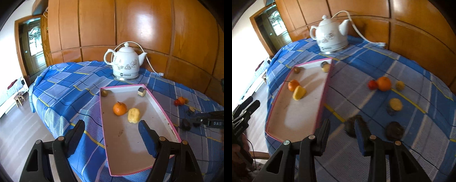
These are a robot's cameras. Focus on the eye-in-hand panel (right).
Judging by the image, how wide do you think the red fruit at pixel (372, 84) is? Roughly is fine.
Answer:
27 mm.
